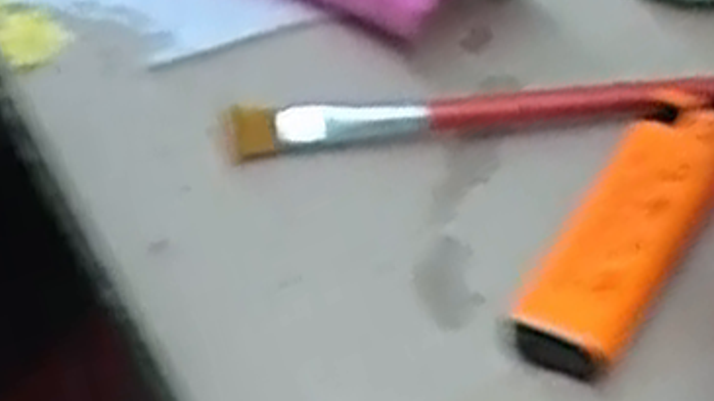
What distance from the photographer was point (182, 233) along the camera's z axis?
14.67 inches

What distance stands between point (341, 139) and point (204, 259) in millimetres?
46

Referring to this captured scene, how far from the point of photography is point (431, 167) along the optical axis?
380 mm

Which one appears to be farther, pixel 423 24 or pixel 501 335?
pixel 423 24

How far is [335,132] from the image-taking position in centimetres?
38.5

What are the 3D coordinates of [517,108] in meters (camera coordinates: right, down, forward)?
(0.039, -0.022, 0.384)

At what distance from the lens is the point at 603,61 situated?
15.87 inches

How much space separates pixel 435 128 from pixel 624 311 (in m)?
0.074

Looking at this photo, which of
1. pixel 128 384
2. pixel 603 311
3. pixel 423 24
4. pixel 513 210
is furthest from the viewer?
pixel 128 384

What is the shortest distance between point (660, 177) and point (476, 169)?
0.045 metres

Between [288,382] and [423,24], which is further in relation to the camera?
[423,24]

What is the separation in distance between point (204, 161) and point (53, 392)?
70.3cm

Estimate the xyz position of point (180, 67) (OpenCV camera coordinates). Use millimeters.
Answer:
(-46, -35, 408)

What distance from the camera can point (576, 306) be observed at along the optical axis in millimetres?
333

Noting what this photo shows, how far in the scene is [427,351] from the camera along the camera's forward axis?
34.7 centimetres

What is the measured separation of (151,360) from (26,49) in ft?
0.352

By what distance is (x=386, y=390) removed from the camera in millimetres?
340

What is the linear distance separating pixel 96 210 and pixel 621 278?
4.93 inches

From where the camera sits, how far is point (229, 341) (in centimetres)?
35.1

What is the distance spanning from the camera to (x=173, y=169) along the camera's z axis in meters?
0.384

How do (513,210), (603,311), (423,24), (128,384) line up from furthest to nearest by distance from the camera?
(128,384)
(423,24)
(513,210)
(603,311)

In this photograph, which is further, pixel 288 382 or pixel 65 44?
pixel 65 44

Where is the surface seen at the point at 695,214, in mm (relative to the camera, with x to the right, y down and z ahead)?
(75, 3, 351)
